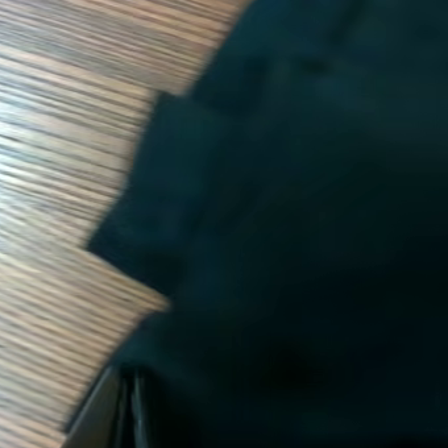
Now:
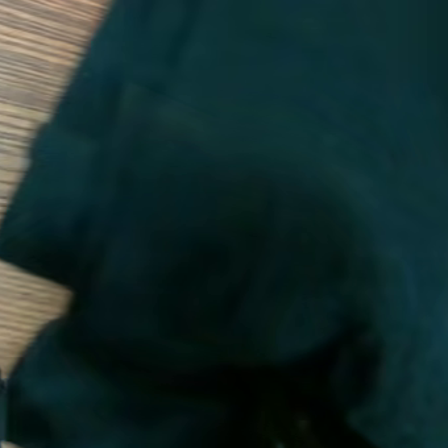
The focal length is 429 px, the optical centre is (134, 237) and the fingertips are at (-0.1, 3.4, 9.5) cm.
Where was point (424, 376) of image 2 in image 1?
out of view
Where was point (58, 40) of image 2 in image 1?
[203, 16]
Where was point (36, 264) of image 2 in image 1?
[138, 267]
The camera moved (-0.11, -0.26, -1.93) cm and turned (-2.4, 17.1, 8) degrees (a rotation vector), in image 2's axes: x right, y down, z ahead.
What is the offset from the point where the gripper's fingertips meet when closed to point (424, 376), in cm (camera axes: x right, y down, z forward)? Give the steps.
Match in image 1: out of view, so can't triangulate
Depth by eye ≈ 15.6 cm
Right of the camera ≈ 10.7 cm
Down from the camera ≈ 5.1 cm
Offset = (right, down, depth) - fingertips = (10.7, 5.1, 15.6) - (-0.1, 3.4, 9.5) = (10.8, 1.7, 6.1) cm
Between the fingers? no
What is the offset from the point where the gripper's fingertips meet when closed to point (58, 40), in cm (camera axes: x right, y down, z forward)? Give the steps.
Match in image 1: (203, 16)
Lens distortion: small
Without the rotation = (203, 16) rotated by (2.4, -17.1, -8) degrees = (41, -8)
Shift in y = -8 - 40 = -48 px
Pixels from centre = -8 - 237 = -245 px
Depth = (focal length · move down - pixels from centre · move ahead) / shift = (429 · (-0.26) - (-245) · (-1.93)) / (-48) = (-111.54 - 472.85) / (-48) = -584.39 / (-48) = 12.2 cm
Right of the camera = (x - centre x) · depth / focal length = (58 - 134) · 12.2 / 429 = -2.2 cm
Down from the camera = (y - centre y) · depth / focal length = (40 - 237) · 12.2 / 429 = -5.6 cm
Offset = (right, down, depth) - fingertips = (-2.2, -5.6, 12.2) - (-0.1, 3.4, 9.5) = (-2.1, -9.0, 2.7) cm
Between the fingers? no
